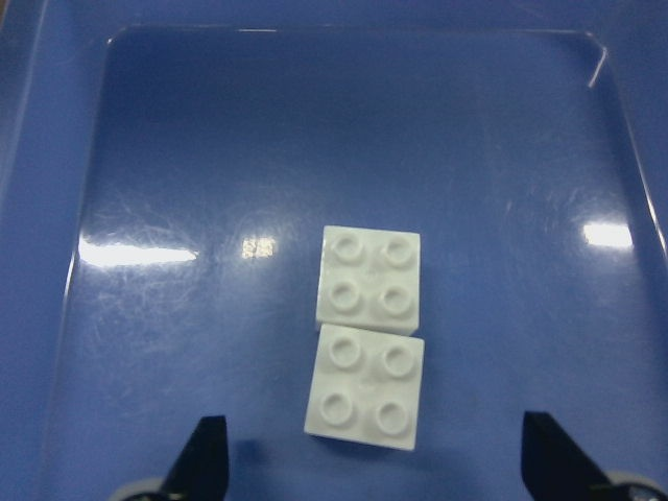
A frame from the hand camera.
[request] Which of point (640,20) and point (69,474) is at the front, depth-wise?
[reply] Point (69,474)
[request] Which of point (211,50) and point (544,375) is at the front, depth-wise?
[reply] Point (544,375)
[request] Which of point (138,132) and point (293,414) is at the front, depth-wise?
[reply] Point (293,414)
